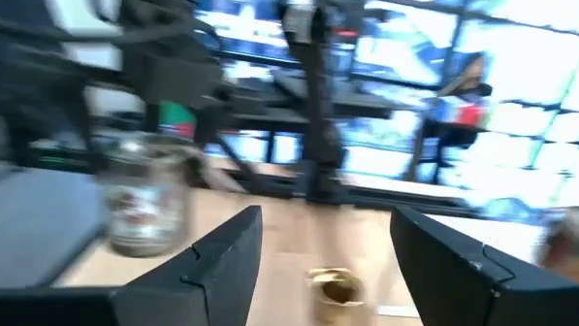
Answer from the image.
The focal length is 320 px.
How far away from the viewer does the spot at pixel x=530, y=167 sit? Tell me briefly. Maybe 2.49 meters.
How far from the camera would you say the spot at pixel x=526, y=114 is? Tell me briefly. I'd estimate 2.38 meters.
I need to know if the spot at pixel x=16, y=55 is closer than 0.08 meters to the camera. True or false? False.
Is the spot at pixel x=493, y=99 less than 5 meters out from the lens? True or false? True.
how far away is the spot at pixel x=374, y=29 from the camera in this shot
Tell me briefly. Maybe 2.57 meters.
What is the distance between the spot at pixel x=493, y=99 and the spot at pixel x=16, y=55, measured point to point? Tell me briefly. Best guess: 2.55 meters.
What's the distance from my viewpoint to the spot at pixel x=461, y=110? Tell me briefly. 2.15 meters or so.
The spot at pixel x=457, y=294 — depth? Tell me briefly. I'd estimate 0.07 meters.
